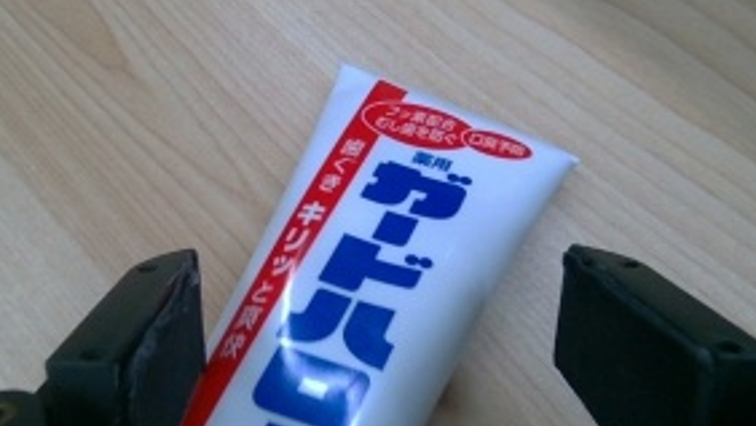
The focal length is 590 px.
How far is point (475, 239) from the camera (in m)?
0.119
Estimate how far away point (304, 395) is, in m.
0.098
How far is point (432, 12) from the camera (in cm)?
16.3
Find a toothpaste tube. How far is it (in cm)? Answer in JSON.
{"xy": [371, 336], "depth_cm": 10.5}
